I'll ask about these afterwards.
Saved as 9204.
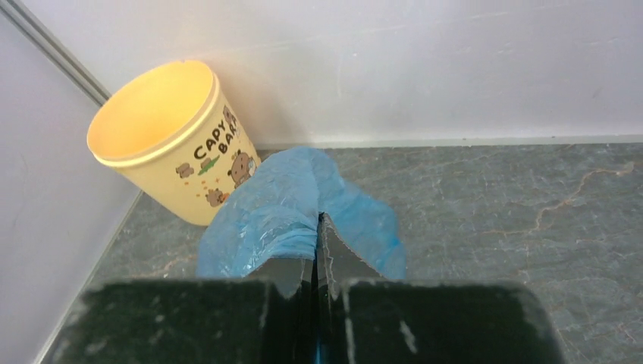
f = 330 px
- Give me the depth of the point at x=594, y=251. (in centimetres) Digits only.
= 45.5
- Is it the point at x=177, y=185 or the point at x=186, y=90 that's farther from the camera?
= point at x=186, y=90
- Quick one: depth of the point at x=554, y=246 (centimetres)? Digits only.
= 47.2
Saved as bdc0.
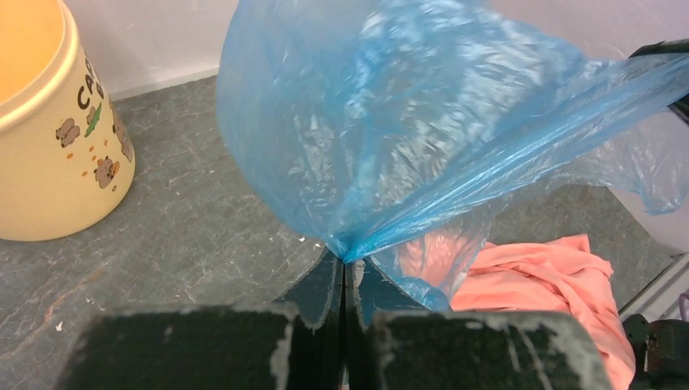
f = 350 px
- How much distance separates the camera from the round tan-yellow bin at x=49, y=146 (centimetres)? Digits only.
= 33.3
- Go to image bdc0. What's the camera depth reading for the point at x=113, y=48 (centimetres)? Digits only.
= 53.2
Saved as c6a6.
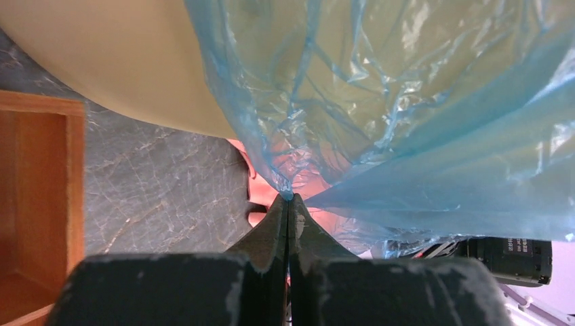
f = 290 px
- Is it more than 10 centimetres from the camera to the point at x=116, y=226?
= Yes.
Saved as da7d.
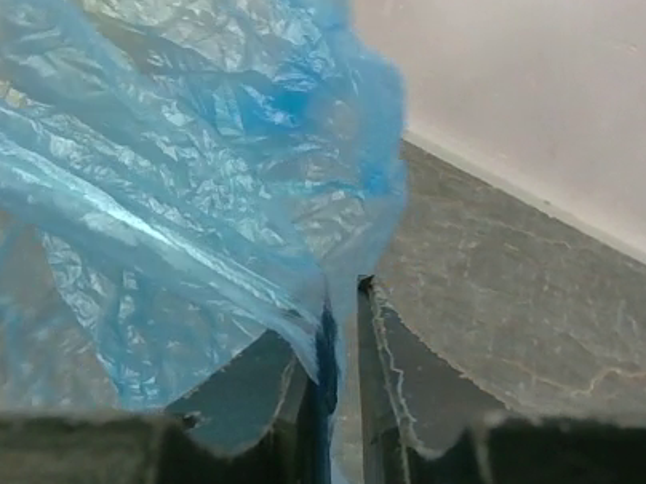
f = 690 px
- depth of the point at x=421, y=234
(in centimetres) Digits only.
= 65.3
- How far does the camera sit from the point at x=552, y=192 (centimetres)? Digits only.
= 70.2
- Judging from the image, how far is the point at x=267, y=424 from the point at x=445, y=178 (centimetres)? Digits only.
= 64.3
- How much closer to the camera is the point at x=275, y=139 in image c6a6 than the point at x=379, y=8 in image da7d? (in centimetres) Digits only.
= 51.3
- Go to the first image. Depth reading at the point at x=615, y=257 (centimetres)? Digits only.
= 44.4
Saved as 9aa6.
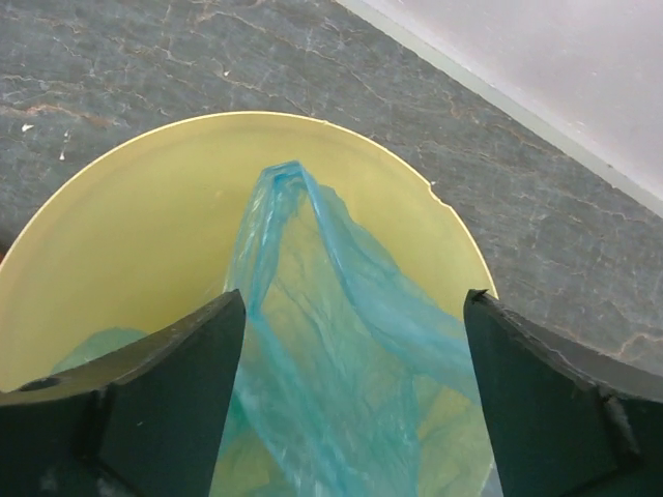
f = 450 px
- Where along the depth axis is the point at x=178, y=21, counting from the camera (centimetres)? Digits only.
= 49.9
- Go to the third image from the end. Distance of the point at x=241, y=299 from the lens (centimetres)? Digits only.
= 3.3
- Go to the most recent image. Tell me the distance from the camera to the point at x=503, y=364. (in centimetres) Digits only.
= 10.9
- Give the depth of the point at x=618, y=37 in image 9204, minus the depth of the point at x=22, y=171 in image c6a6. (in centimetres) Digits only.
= 30.5
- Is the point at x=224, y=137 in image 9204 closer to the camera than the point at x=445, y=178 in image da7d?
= Yes.
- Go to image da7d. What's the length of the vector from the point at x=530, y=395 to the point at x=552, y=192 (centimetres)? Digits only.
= 23.0
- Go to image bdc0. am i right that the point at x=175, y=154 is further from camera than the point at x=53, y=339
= Yes.
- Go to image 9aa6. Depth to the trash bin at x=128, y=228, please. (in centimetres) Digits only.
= 23.5
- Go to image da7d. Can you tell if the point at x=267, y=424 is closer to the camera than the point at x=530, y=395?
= Yes.
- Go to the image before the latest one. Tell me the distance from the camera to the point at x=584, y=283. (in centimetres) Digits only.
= 64.8
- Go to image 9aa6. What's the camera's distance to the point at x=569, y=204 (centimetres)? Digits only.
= 48.4
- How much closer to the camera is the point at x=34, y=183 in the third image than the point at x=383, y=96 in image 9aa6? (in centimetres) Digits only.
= 36.4
